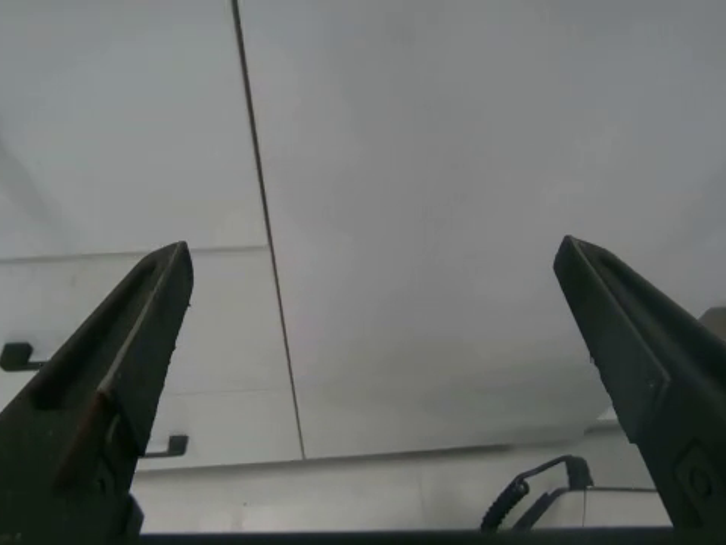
**Question:** From the viewpoint of this shot, is the point at [194, 73] under 40cm away? Return a boolean.
**Answer:** true

**Question:** what's the real distance the point at [274, 96] to the point at [189, 503]
In centimetres, please.
**Answer:** 66.4

**Question:** the depth at the point at [177, 65], in centimetres?
**Answer:** 22.6

**Question:** How far into the scene is the point at [274, 96], counting from the camera, in centimetres?
**Answer:** 24.4

**Question:** How much depth separates the point at [197, 159] from the point at [189, 503], in centimetres?
**Answer:** 43.7

**Question:** In this image, which is closer: the point at [590, 438] or the point at [687, 350]?
**Answer:** point at [687, 350]

**Question:** Estimate the real-world distance between the point at [590, 438] and the point at [177, 65]. In centimetres, please.
**Answer:** 82.6

